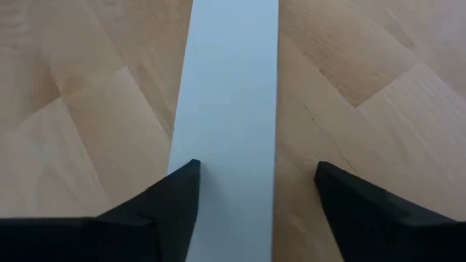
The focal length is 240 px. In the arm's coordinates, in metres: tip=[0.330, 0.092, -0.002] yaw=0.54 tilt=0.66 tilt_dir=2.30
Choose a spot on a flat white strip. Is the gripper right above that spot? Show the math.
Flat white strip: at (229, 94)
Going straight down, the gripper lands at: (256, 172)
Gap right in the picture ≈ -0.011 m
Gap up in the picture ≈ 0.036 m
Picture right, in the arm's axes = (cos(yaw), sin(yaw)) = (cos(0.54), sin(0.54)) = (0.858, 0.514)
Picture up, in the arm's axes = (-sin(yaw), cos(yaw)) = (-0.514, 0.858)
Move = gap right × picture right + gap up × picture up = -0.011 × (0.858, 0.514) + 0.036 × (-0.514, 0.858) = (-0.028, 0.025) m
New position = tip + move = (0.330, 0.092) + (-0.028, 0.025) = (0.302, 0.117) m
Distance to move = √((-0.028)² + 0.025²) = 0.038 m
Lined up (within 0.02 m)? 0.038 ≥ 0.02, so no
